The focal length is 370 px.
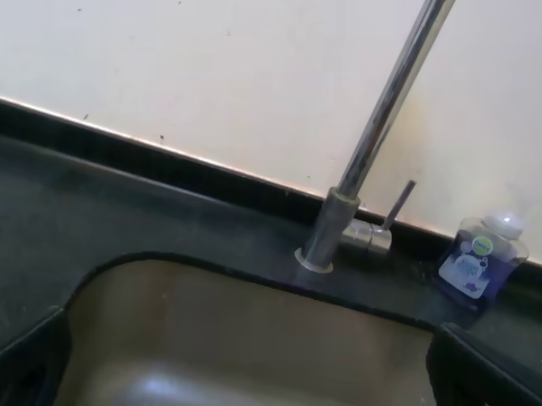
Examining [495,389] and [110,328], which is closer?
[495,389]

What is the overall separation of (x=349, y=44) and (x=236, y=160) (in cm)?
19.0

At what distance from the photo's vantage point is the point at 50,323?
8.5 centimetres

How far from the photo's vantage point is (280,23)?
415 millimetres

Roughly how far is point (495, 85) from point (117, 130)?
18.08 inches

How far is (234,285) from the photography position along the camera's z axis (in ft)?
1.218

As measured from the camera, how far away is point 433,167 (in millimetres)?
488

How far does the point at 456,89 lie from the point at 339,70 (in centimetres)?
14.2

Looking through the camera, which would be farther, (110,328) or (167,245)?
(167,245)

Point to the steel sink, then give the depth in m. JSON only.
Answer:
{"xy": [229, 328], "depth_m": 0.389}

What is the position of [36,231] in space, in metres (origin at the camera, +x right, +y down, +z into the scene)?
(-0.217, 0.027, 0.329)

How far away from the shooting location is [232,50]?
1.393ft

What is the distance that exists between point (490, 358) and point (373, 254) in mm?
351

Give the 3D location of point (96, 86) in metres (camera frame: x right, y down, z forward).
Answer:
(-0.212, -0.142, 0.437)

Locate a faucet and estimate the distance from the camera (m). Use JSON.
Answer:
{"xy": [375, 125], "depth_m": 0.358}

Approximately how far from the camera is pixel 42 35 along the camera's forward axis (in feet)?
1.357

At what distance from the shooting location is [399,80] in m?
0.344

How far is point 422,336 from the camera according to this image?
0.399 meters

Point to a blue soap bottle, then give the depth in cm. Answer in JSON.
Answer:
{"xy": [479, 258], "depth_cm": 44.0}

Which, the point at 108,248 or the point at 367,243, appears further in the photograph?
the point at 367,243
